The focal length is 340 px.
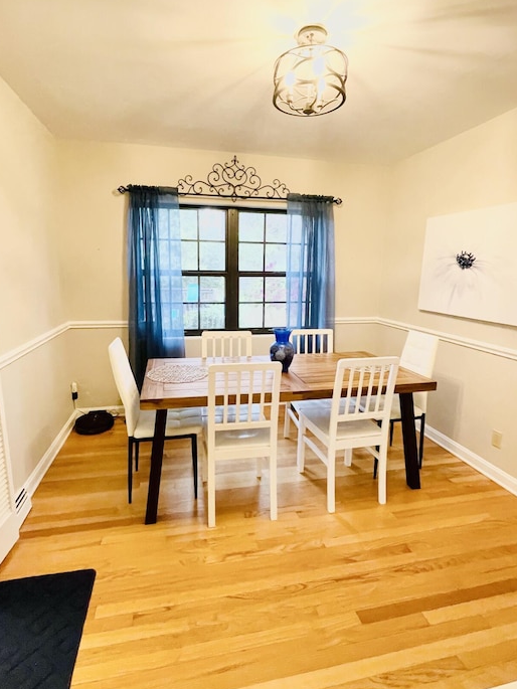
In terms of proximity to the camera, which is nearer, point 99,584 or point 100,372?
point 99,584

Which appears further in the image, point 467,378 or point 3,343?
point 467,378

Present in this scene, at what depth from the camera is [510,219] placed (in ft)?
7.76

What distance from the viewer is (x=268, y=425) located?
2.07 metres

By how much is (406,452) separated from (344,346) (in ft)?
5.31

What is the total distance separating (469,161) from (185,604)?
134 inches

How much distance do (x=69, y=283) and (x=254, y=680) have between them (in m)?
3.06

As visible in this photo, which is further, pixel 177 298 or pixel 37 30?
pixel 177 298

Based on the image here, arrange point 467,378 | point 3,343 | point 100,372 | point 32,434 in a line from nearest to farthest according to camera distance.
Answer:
point 3,343
point 32,434
point 467,378
point 100,372

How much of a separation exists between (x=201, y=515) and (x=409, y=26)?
2.75 m

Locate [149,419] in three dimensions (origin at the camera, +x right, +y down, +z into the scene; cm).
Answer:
(-74, 50, 230)

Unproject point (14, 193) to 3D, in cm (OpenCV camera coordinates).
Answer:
(-154, -95, 208)

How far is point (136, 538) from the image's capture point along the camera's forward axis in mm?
1918

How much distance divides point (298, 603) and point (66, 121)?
3408 mm

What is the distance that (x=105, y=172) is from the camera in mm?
2976

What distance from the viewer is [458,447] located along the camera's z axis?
114 inches

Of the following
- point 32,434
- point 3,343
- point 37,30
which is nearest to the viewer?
point 37,30

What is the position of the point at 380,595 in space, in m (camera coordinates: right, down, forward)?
(0.56, 1.15, 1.65)

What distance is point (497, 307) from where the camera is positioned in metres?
2.49

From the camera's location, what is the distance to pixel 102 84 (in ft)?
6.59

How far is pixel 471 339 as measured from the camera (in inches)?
108

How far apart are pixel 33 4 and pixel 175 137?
148cm

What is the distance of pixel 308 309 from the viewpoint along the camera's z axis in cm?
354
